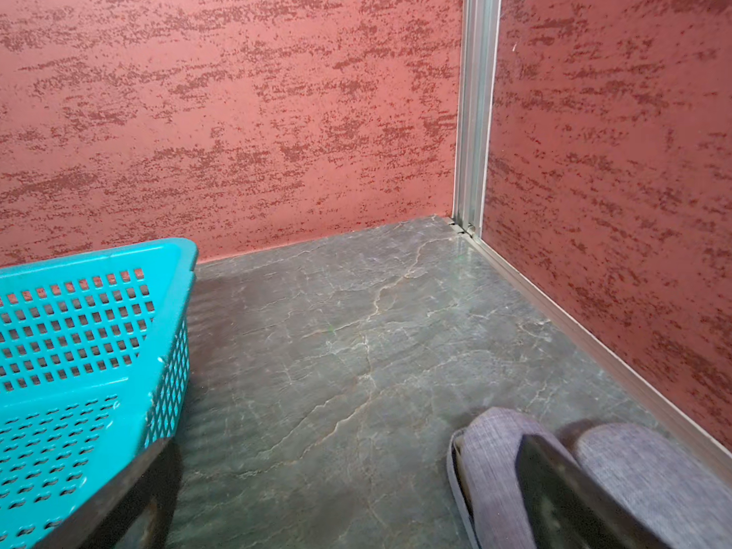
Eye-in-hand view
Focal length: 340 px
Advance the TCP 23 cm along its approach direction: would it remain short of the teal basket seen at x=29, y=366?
nope
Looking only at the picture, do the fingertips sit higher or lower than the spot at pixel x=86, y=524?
higher
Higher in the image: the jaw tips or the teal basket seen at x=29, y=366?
the teal basket seen at x=29, y=366
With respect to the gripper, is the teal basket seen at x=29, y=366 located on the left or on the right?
left
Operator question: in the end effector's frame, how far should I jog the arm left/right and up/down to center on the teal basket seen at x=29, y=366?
26.3 cm left; 10.8 cm down
